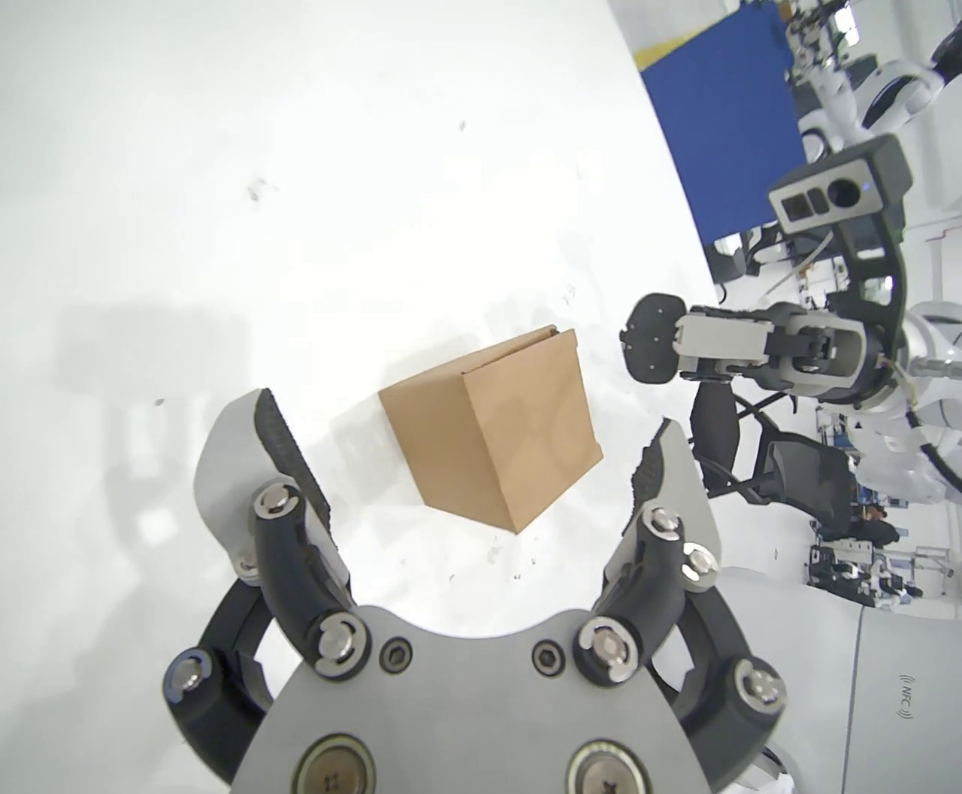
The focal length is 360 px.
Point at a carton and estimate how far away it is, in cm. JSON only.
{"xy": [496, 431], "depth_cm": 16.6}
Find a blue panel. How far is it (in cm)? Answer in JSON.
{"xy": [722, 112], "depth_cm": 104.0}
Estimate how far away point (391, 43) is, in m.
0.232
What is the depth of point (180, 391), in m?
0.152
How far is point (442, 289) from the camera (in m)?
0.249
